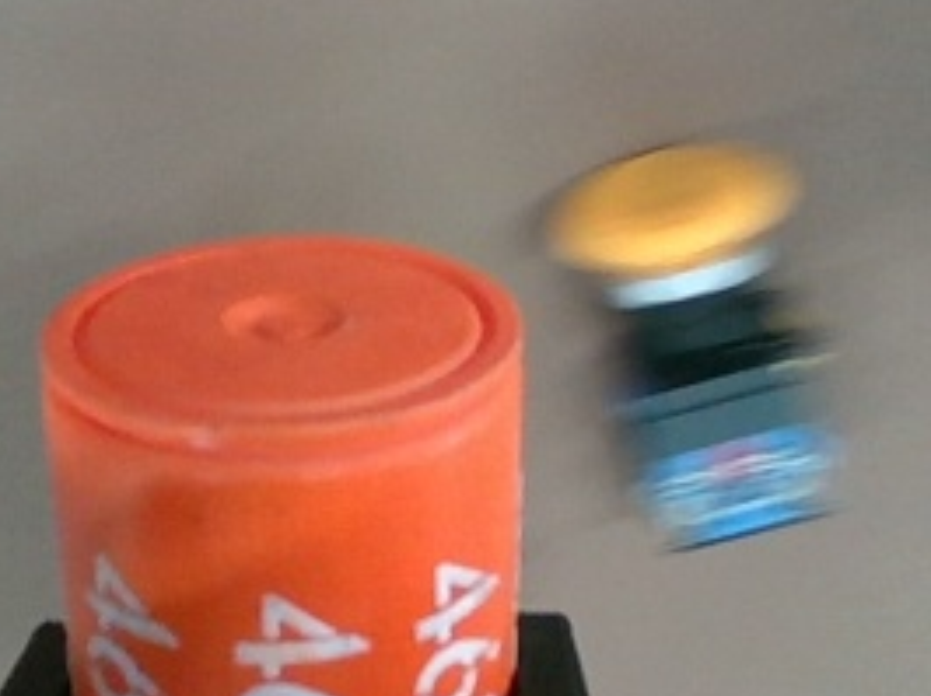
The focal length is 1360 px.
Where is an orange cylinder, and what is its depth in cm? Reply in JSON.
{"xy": [281, 414], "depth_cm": 11.3}
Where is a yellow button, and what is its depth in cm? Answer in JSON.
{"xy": [670, 211], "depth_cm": 25.6}
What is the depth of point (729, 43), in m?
0.272
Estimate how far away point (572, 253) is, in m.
0.287
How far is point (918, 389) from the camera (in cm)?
30.3
